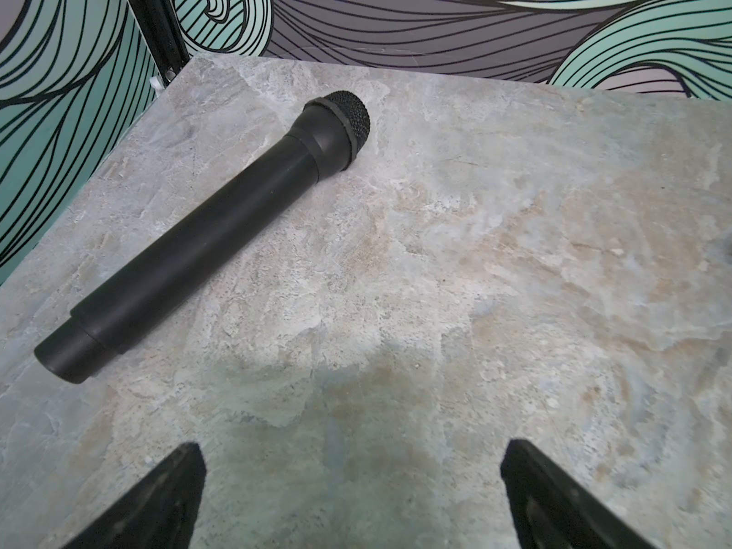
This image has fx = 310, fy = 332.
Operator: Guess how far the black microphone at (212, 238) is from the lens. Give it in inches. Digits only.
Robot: 7
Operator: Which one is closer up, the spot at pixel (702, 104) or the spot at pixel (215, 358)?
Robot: spot at pixel (215, 358)
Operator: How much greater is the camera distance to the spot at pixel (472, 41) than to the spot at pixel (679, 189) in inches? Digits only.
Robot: 4
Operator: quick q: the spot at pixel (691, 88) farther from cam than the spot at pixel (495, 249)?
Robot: Yep.
